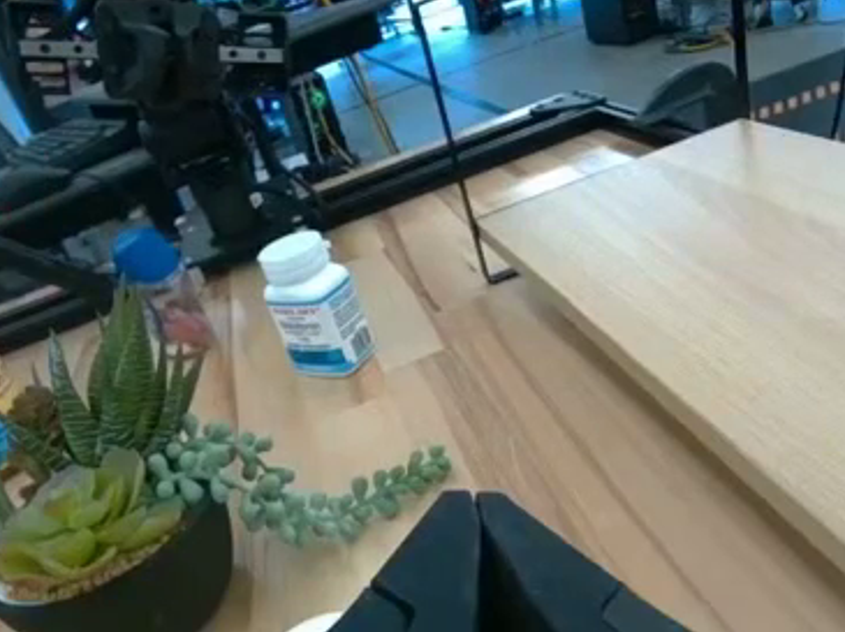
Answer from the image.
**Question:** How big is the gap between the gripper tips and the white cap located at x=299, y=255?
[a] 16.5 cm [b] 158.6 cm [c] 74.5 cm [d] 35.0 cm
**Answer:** d

